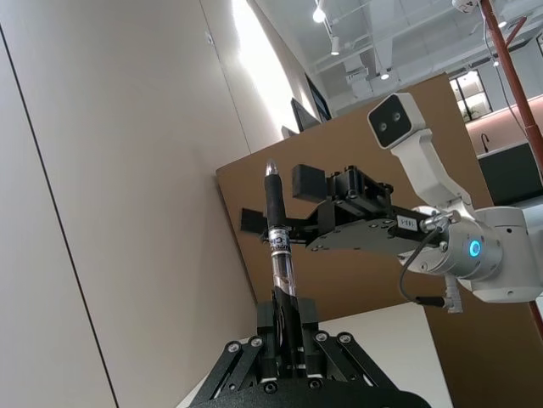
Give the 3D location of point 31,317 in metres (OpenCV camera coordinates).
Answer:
(-0.349, 0.171, 0.480)

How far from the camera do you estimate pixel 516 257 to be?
312 mm

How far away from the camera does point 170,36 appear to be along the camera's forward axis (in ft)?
3.719

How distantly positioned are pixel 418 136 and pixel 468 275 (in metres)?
0.136

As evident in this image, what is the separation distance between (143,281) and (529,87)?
4.950 metres

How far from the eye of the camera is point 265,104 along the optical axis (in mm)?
1953

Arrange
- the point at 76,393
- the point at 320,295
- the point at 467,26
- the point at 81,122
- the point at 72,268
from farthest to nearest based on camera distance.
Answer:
the point at 467,26 → the point at 320,295 → the point at 81,122 → the point at 72,268 → the point at 76,393

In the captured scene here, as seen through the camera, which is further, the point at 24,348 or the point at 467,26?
the point at 467,26

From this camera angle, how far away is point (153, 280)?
2.358 ft

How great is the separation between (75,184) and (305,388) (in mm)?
634

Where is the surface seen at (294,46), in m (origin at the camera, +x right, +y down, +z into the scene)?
(0.249, -1.732, 3.775)

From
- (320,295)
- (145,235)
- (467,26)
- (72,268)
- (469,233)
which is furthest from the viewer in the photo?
(467,26)

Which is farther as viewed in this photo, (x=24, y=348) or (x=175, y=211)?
(x=175, y=211)

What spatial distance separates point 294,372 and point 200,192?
0.882m

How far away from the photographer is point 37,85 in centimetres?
60.7

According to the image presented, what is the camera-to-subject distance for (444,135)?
2.721ft

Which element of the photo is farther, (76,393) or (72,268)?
(72,268)

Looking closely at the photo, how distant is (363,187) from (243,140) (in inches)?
50.22

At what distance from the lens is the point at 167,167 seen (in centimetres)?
89.0

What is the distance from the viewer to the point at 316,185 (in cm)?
20.2

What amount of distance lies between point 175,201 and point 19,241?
1.315 ft

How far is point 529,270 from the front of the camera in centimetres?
30.9

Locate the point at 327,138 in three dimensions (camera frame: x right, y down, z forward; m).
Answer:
(0.153, -0.171, 0.947)
